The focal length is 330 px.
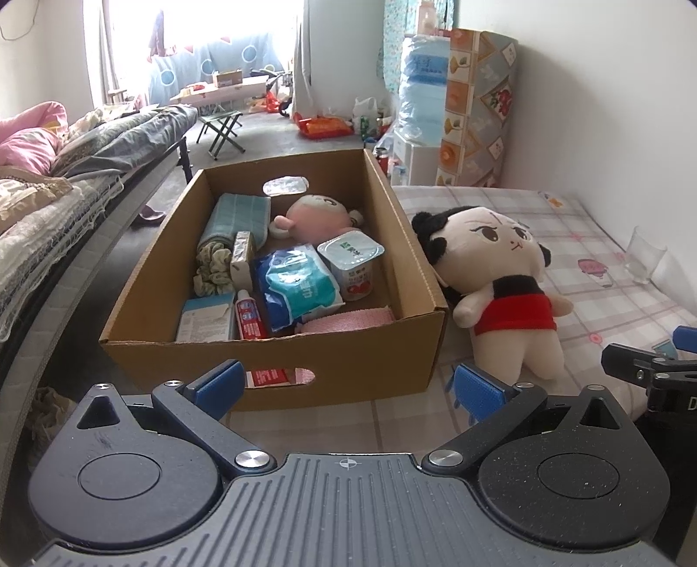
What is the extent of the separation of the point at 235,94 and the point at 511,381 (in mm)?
2605

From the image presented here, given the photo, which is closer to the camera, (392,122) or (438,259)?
(438,259)

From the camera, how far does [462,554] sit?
0.118 ft

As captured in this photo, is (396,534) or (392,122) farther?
(392,122)

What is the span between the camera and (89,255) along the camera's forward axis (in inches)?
25.97

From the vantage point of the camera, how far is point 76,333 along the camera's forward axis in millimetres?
835

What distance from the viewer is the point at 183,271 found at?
14.92 inches

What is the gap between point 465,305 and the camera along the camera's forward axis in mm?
287

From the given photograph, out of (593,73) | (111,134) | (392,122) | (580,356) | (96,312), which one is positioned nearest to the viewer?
(580,356)

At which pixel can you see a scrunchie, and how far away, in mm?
(214,273), 389 mm

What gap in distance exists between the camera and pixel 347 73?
212.2 centimetres

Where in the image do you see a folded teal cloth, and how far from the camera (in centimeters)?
(238, 216), 47.1 centimeters

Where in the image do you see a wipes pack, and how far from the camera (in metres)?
[296,290], 0.343 metres

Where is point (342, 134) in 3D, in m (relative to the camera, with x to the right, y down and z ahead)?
(-0.062, -1.142, 2.243)

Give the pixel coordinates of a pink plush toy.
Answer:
(316, 218)

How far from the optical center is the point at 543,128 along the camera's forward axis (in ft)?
2.250

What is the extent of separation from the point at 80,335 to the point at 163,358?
990mm

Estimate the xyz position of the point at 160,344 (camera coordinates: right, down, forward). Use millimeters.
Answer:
(-147, 43, 220)

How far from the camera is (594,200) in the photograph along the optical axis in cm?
56.2

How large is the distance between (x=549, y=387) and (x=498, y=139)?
2.523ft

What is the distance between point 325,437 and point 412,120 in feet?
3.568

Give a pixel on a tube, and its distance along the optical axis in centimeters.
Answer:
(249,314), 35.4 centimeters

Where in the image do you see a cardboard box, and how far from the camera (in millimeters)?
(331, 353), 238 millimeters
